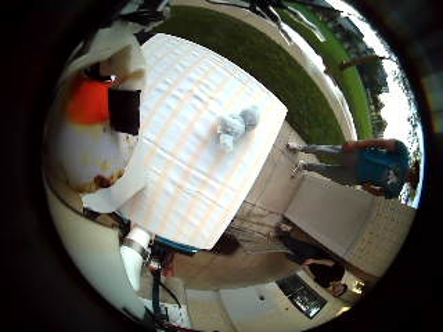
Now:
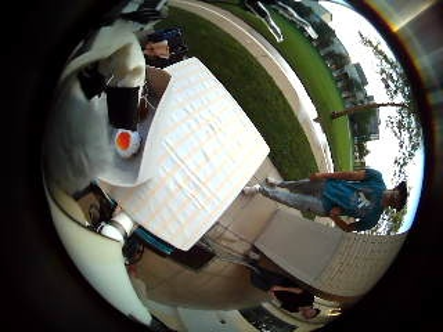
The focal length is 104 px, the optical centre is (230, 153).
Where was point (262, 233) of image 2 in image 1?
[291, 202]
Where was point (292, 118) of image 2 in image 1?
[301, 72]
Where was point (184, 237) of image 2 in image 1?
[204, 237]
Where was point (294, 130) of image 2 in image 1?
[306, 85]
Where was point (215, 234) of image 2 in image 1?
[244, 212]
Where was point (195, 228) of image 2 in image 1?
[214, 227]
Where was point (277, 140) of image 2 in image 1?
[290, 98]
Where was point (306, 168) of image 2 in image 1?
[327, 125]
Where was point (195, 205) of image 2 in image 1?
[206, 202]
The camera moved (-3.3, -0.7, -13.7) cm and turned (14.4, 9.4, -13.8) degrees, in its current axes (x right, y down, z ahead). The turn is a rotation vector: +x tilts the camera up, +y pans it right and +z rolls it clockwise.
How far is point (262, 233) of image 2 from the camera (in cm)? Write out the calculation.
In image 1: (291, 202)
Lens distortion: too large to triangulate
Depth by eye ≈ 143.8 cm
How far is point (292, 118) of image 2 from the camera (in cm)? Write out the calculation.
In image 1: (301, 72)
Lens distortion: too large to triangulate
Depth by eye ≈ 208.3 cm
